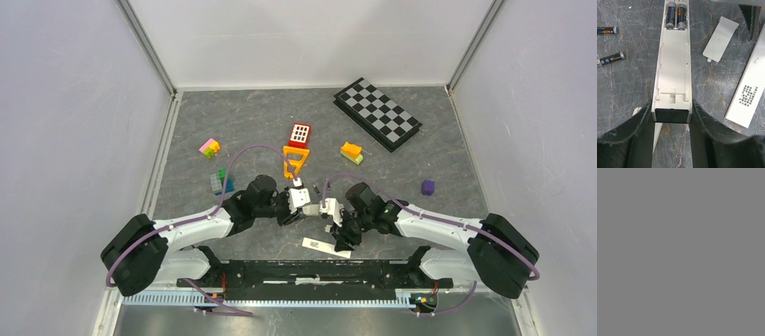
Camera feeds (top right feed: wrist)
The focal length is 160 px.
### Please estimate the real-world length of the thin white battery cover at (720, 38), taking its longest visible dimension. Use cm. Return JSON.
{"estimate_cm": 6.5}

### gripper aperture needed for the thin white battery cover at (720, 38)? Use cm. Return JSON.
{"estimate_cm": 2.4}

